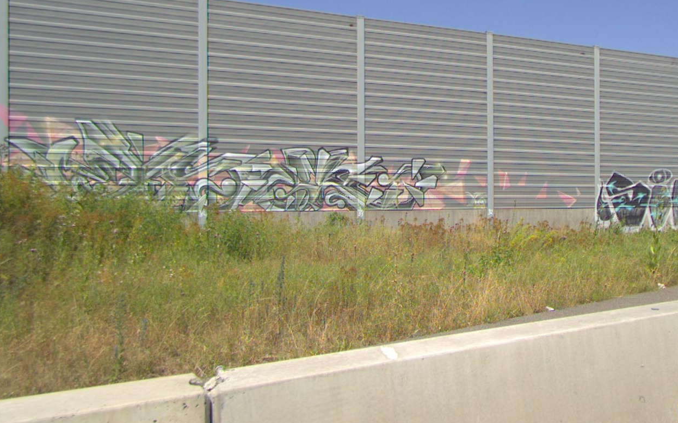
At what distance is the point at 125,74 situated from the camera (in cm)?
1256

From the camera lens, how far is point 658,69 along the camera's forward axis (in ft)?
56.5

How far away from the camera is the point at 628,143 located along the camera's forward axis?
16930 millimetres

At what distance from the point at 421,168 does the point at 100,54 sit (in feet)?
27.1

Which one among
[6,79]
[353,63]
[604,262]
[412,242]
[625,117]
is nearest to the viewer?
[604,262]

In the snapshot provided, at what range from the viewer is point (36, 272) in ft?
24.3

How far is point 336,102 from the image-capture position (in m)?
14.0

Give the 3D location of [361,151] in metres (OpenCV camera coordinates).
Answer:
(0.61, -1.52, 14.25)

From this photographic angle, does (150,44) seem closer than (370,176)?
Yes

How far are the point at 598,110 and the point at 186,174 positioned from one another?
497 inches

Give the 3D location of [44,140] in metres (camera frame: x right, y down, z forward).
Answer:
(-6.31, -1.48, 12.14)

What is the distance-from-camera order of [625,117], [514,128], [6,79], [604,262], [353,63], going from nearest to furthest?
[604,262] < [6,79] < [353,63] < [514,128] < [625,117]

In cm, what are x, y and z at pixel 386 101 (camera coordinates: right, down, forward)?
(129, -287, 1440)

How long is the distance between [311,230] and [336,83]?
182 inches

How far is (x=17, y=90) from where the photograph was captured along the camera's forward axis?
11.9m

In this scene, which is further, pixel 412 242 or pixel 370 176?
pixel 370 176

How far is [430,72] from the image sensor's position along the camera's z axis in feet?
48.3

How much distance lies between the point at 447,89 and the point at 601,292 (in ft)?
27.5

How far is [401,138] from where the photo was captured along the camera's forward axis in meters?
14.6

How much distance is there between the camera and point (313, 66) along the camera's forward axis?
13747 millimetres

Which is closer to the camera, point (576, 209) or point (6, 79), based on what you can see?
point (6, 79)

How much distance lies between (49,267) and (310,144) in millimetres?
7610

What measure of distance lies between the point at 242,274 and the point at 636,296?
18.8ft
